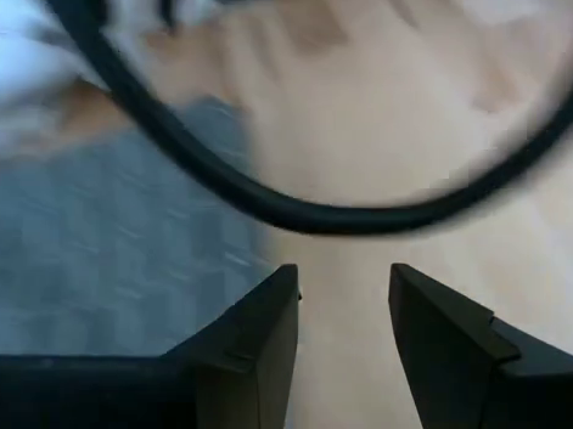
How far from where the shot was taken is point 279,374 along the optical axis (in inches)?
2.99

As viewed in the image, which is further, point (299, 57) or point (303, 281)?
point (299, 57)

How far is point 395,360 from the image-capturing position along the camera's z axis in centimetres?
17.9

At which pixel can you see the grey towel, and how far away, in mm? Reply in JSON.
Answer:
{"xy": [74, 237], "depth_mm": 252}

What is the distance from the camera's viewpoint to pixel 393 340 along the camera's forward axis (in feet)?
0.600

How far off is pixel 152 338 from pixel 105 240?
0.076 m

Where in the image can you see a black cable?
(366, 213)

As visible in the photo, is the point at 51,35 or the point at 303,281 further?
the point at 51,35

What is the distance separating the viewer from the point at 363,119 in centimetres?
25.4

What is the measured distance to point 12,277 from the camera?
9.64 inches

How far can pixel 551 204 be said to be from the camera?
20.0cm

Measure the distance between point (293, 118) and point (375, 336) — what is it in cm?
15.1

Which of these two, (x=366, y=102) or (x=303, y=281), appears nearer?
(x=303, y=281)

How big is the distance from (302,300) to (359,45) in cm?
19.7

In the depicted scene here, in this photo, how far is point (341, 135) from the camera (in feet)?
0.822

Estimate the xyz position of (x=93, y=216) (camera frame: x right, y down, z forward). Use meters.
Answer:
(-0.126, 0.002, 0.258)

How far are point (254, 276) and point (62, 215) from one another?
0.144 meters

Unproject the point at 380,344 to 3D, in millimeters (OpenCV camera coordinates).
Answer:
(44, 61, 183)

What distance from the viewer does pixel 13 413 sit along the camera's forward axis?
3.8 centimetres
